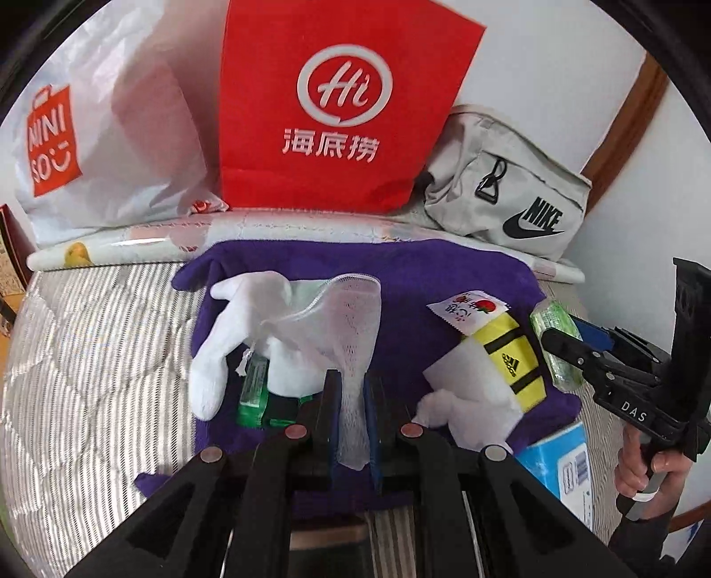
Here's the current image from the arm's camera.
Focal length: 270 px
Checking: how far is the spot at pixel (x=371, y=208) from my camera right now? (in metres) The depth is 0.315m.
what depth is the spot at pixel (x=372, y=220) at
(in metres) Looks like 0.275m.
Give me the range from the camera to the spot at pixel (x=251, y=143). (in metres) Maybe 0.219m.
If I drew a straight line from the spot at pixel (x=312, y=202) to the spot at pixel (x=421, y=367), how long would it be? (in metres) It comes to 0.211m.
